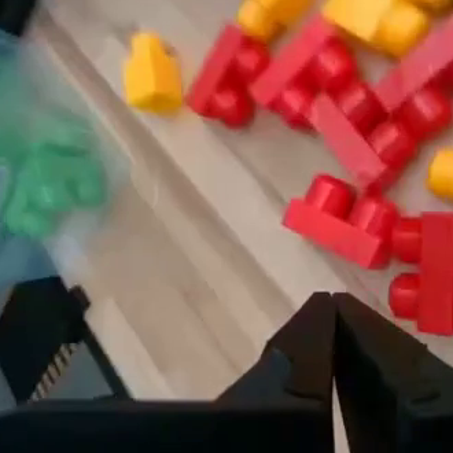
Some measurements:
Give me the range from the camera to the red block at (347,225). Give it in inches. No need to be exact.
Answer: 10
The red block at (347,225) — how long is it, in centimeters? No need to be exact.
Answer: 6
